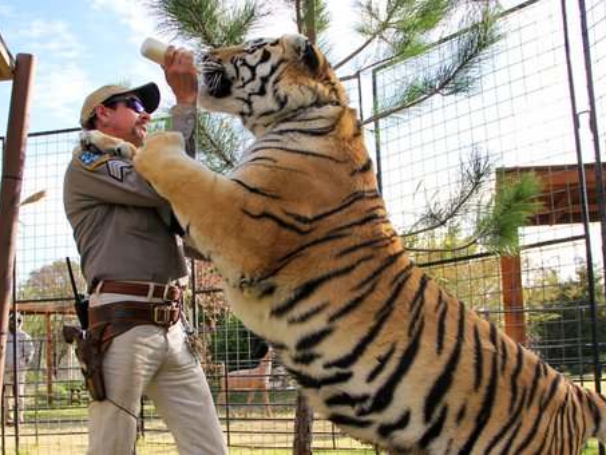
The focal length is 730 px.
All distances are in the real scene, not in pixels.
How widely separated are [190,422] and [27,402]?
828cm

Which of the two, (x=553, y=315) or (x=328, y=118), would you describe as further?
(x=553, y=315)

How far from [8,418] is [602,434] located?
953 centimetres

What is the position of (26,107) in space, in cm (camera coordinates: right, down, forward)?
(-195, -85, 509)

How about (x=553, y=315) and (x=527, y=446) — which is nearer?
(x=527, y=446)

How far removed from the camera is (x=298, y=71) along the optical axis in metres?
3.48

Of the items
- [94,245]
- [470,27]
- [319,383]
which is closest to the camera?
[319,383]

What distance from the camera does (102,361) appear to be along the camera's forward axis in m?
3.28

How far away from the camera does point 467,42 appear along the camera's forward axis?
6.37 m

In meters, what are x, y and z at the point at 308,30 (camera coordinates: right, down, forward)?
(0.05, -1.79, 6.65)

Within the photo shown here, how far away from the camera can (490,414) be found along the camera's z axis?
3.01 metres

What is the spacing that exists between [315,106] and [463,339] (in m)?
1.23

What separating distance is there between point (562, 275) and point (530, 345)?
1.22 m

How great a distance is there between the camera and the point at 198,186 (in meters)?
2.88

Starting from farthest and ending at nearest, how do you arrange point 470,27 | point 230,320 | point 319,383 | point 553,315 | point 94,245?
1. point 230,320
2. point 553,315
3. point 470,27
4. point 94,245
5. point 319,383

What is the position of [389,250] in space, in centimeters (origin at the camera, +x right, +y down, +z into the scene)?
(37, 10, 318)

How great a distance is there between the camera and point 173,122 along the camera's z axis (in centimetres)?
341

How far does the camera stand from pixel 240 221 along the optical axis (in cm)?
287

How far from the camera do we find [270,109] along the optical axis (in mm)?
3419

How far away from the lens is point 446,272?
25.9 feet

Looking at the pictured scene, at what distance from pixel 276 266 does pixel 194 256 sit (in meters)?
1.11

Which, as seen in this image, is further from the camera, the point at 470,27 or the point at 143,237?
the point at 470,27

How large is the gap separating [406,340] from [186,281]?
1.34 m
